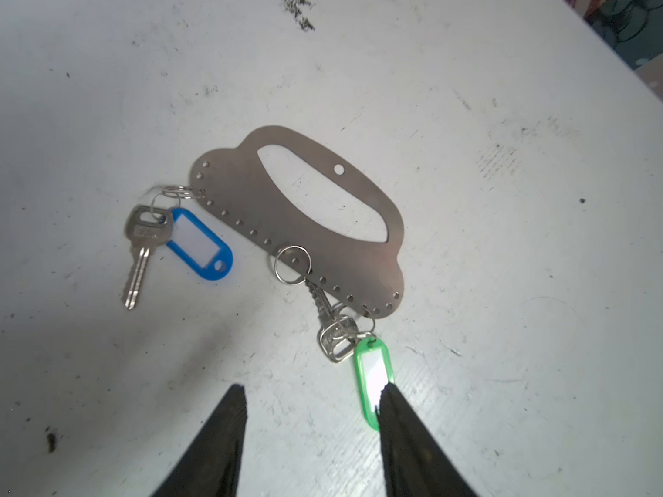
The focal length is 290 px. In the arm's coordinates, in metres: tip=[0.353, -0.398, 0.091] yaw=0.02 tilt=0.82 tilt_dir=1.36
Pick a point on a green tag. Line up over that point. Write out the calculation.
Green tag: at (374, 369)
Spot straight below the gripper: (278, 370)
Error right in the picture ≈ 0.057 m
Error up in the picture ≈ -0.001 m
Picture right, in the arm's axes = (cos(yaw), sin(yaw)) = (cos(0.02), sin(0.02)) = (1.000, 0.020)
Picture up, in the arm's axes = (-sin(yaw), cos(yaw)) = (-0.020, 1.000)
Move = error right * picture right + error up * picture up = 0.057 * (1.000, 0.020) + (-0.001) * (-0.020, 1.000) = (0.057, 0.000) m
Goal = tip + move = (0.353, -0.398) + (0.057, 0.000) = (0.410, -0.398) m
Length of the move = sqrt(0.057^2 + 0.000^2) = 0.057 m
Already lined up (within 0.02 m)? 0.057 >= 0.02, so no
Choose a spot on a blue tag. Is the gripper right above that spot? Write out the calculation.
Blue tag: at (208, 256)
Spot straight below the gripper: (278, 370)
Error right in the picture ≈ -0.044 m
Error up in the picture ≈ 0.059 m
Picture right, in the arm's axes = (cos(yaw), sin(yaw)) = (cos(0.02), sin(0.02)) = (1.000, 0.020)
Picture up, in the arm's axes = (-sin(yaw), cos(yaw)) = (-0.020, 1.000)
Move = error right * picture right + error up * picture up = -0.044 * (1.000, 0.020) + 0.059 * (-0.020, 1.000) = (-0.045, 0.058) m
Goal = tip + move = (0.353, -0.398) + (-0.045, 0.058) = (0.308, -0.340) m
Length of the move = sqrt((-0.045)^2 + 0.058^2) = 0.073 m
Lined up (within 0.02 m)? 0.073 >= 0.02, so no
